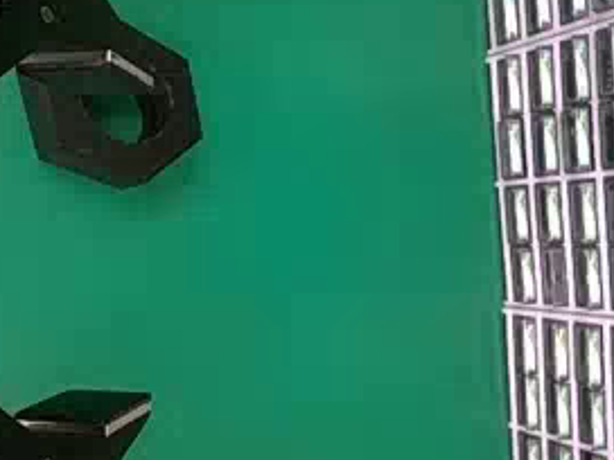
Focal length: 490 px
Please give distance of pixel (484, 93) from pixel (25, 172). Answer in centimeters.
About 50.9 centimeters.
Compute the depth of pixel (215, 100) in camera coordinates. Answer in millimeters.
That's 392 millimeters.
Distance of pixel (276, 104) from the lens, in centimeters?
Looks like 42.5 centimeters.
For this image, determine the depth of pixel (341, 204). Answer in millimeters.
About 467 millimeters from the camera.
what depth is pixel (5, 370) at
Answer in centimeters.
Depth: 31.3 centimeters.
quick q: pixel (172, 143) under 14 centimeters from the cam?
no
